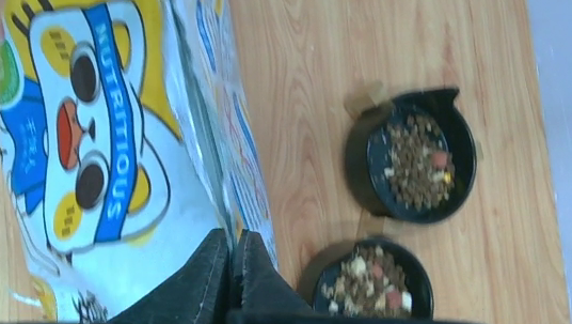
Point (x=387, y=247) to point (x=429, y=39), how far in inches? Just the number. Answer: 9.8
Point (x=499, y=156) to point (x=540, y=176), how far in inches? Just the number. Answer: 2.7
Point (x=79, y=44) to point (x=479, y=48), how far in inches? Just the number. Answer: 19.3
